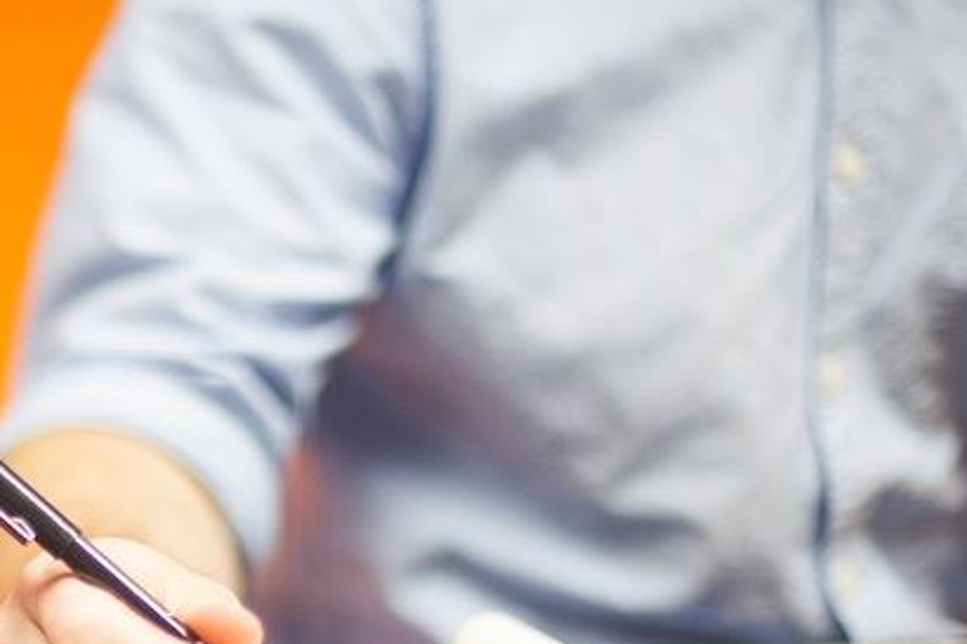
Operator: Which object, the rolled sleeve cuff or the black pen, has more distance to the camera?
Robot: the rolled sleeve cuff
